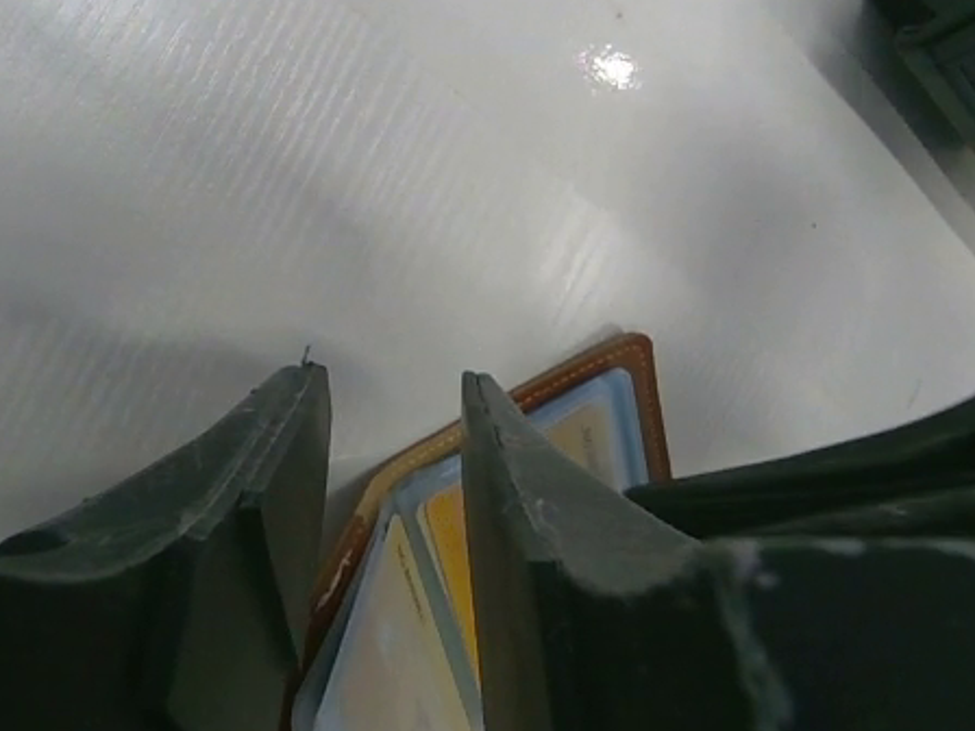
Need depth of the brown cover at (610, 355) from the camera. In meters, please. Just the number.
0.229

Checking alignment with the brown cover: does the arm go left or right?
right

